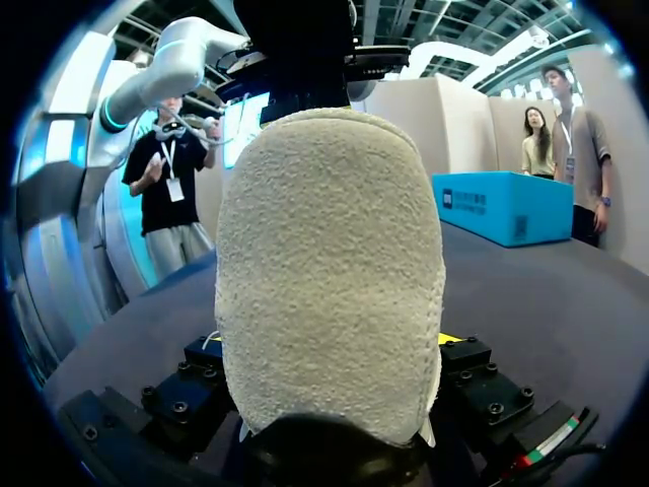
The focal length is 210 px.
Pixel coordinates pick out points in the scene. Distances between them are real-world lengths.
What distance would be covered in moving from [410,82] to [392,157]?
2.006 metres

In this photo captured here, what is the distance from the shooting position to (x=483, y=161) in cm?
149.8

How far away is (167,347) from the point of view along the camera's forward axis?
0.439 ft

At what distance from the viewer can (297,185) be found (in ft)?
0.169

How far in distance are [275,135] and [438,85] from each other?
1929 mm

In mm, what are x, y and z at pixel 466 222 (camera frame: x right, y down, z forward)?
(313, -67, 451)

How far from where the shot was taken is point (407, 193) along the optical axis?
0.054m

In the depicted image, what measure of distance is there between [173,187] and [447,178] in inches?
47.83

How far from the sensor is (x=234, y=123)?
1539mm

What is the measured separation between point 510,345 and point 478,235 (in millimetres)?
360

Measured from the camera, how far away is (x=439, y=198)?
585mm

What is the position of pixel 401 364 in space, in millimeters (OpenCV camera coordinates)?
(16, 29, 46)

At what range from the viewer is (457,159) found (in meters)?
1.408

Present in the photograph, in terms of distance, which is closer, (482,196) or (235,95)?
(235,95)

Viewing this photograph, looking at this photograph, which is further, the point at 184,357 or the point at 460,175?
the point at 460,175

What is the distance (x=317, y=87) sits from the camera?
3.95 inches

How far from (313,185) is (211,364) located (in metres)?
0.078

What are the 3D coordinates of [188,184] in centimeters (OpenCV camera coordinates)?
(-81.5, -35.7, 90.9)

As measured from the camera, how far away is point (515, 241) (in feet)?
0.999

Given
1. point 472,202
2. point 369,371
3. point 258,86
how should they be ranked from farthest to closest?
point 472,202 > point 258,86 > point 369,371

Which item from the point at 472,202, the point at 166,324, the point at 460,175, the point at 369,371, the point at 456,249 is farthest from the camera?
the point at 460,175

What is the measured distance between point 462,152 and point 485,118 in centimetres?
61.2

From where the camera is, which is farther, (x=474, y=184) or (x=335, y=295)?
(x=474, y=184)
